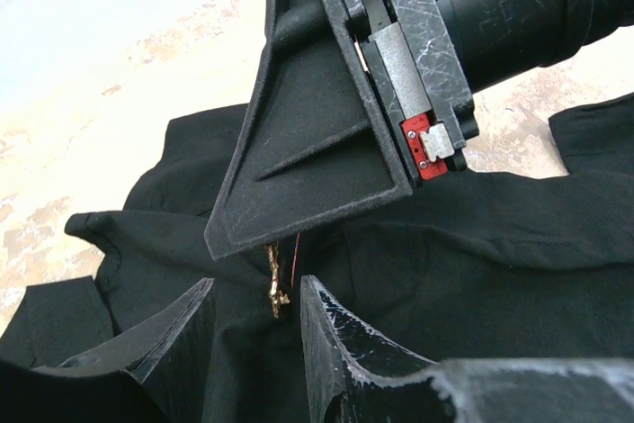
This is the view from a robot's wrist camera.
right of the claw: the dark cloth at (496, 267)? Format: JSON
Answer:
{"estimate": true}
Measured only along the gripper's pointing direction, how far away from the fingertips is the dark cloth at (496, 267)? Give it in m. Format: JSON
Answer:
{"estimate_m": 0.045}
